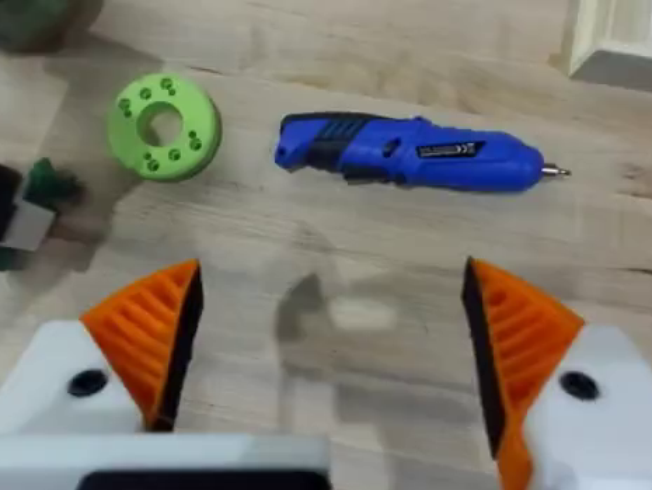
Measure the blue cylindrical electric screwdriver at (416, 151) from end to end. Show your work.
Real size ≈ 20.0 cm
Endpoints: (279, 141), (544, 161)
Apparent size = sqrt((544 - 279)^2 + (161 - 141)^2) = 266 px
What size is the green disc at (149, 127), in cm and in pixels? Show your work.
Real size ≈ 9.0 cm
Endpoints: (108, 127), (219, 127)
Apparent size = 219 - 108 = 111 px
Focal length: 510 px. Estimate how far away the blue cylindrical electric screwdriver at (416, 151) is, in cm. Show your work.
Depth = focal length * real size / apparent size = 510 * 20.0 / 266 = 38.3 cm
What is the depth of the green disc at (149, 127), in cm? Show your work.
Depth = focal length * real size / apparent size = 510 * 9.0 / 111 = 41.4 cm
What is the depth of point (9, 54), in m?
0.45
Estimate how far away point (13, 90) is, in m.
0.45
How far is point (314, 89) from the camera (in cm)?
43.4
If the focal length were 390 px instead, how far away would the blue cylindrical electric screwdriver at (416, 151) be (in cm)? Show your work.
Depth = focal length * real size / apparent size = 390 * 20.0 / 266 = 29.3 cm
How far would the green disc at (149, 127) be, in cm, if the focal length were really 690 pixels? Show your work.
Depth = focal length * real size / apparent size = 690 * 9.0 / 111 = 55.9 cm
